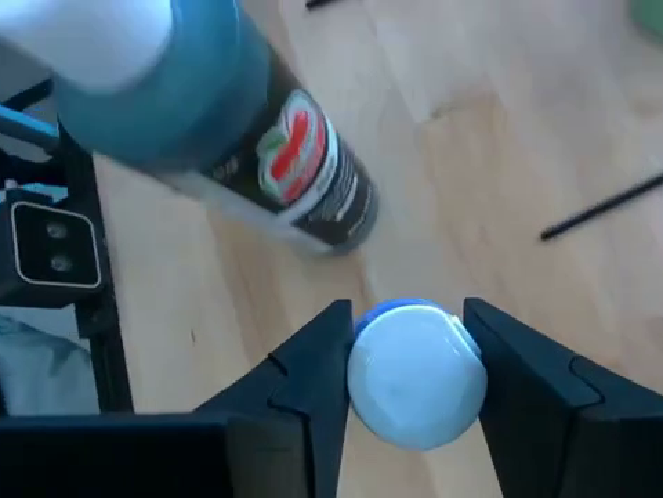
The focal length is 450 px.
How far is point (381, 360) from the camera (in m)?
0.086
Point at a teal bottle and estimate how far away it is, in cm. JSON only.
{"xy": [253, 125], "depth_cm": 10.8}
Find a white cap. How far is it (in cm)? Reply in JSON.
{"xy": [416, 372], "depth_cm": 8.5}
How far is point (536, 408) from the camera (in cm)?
7.3
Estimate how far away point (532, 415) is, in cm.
7.5
